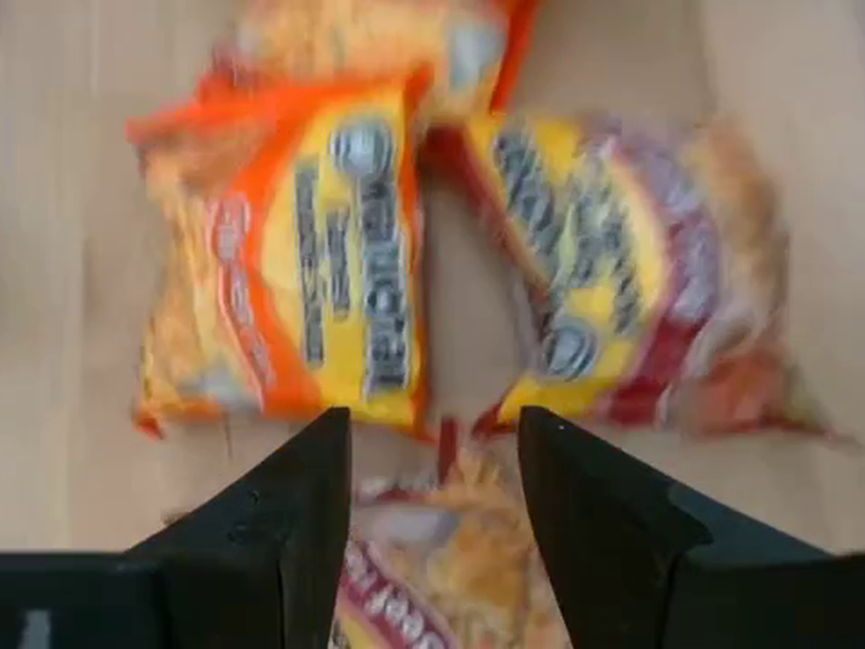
[request] I need the approach-axis distance from the fingertips to the orange packet at x=294, y=253. [inches]
[reply] 3.5 inches
[request] Q: Based on the wrist camera image, which vertical direction must the end effector shift to point directly at the dark red packet at x=635, y=271?
[reply] Up
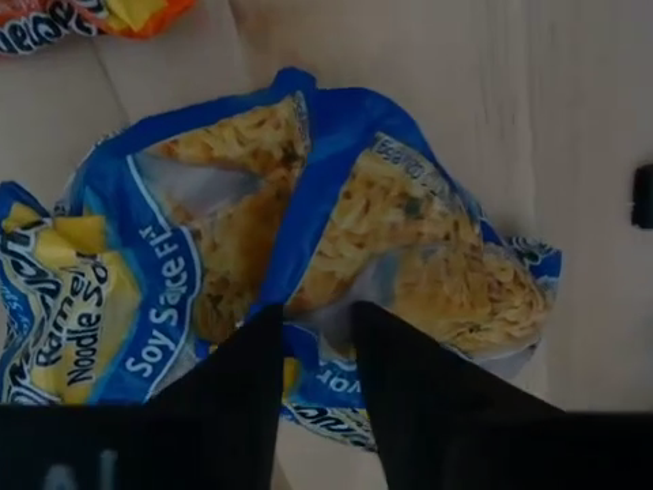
[request] I need the approach-axis distance from the fingertips to the crinkly blue-and-yellow noodle packet at x=255, y=259. [inches]
[reply] 0.8 inches
